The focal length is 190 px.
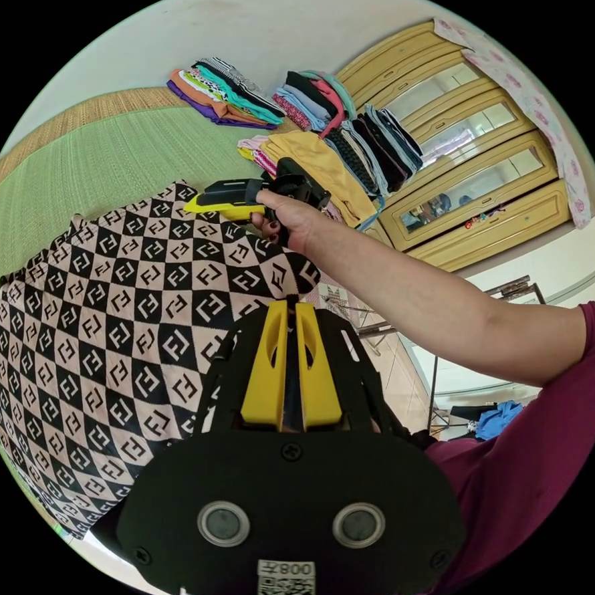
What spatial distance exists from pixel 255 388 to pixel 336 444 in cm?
3.8

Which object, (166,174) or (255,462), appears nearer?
(255,462)

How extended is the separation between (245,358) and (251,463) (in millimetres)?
47

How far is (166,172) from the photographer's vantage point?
0.339 meters

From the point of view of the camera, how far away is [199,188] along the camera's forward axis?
381mm

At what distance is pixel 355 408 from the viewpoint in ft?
0.203

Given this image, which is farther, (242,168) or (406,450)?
(242,168)

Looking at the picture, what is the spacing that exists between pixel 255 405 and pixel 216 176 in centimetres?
56.2

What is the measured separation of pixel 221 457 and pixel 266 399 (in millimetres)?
28

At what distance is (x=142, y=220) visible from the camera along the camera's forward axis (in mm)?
251

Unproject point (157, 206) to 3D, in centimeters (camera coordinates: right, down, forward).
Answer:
(-26.3, -17.7, 27.4)

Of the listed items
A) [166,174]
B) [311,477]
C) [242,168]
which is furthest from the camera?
[242,168]

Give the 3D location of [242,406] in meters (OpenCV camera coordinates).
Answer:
(-0.021, 0.041, 0.063)

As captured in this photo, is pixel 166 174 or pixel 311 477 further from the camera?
pixel 166 174

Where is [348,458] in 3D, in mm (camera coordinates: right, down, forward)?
(16, 47, 42)

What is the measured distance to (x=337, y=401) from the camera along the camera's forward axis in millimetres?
65

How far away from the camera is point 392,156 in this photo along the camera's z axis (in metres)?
0.874

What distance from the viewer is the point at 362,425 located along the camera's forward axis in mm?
56

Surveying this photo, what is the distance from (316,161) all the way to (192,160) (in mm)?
388

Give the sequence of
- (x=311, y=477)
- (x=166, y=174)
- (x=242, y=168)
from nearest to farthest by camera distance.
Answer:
1. (x=311, y=477)
2. (x=166, y=174)
3. (x=242, y=168)

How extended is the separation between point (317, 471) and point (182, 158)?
2.115ft

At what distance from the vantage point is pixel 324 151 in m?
0.597

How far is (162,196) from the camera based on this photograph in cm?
28.7
